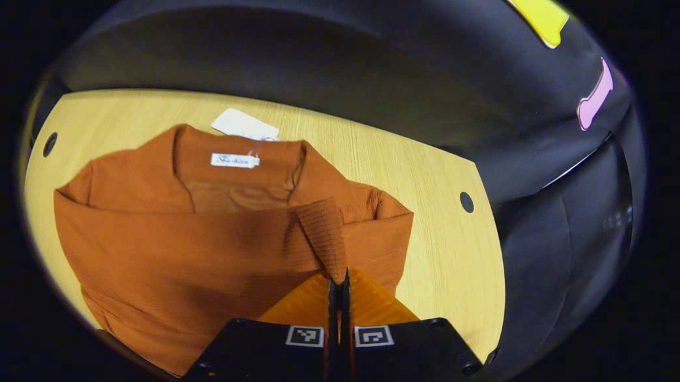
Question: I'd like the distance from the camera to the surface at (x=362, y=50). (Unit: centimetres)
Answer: 17.1 cm

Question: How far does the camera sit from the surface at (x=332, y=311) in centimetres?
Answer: 9.0 cm

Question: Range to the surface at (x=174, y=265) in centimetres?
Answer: 14.0 cm

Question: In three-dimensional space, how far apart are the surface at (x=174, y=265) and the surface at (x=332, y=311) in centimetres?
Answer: 16.1 cm

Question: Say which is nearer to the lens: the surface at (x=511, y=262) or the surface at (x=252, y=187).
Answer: the surface at (x=252, y=187)

